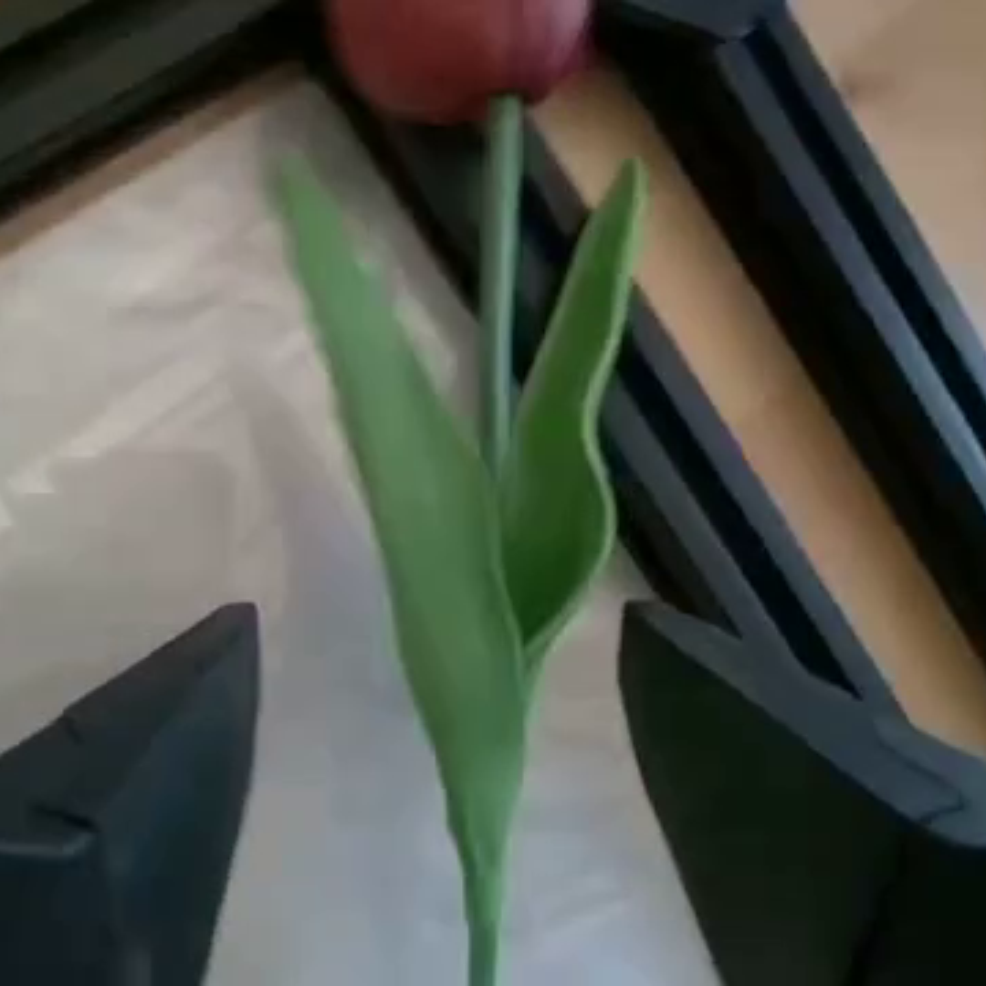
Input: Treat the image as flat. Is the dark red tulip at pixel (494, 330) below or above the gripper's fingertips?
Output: above
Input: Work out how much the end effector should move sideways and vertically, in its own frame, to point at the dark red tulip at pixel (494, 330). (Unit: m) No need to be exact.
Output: 0.01 right; 0.03 up
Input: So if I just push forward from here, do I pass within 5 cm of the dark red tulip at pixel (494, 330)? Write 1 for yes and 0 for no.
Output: 1
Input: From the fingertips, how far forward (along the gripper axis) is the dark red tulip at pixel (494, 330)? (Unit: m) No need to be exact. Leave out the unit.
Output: 0.04
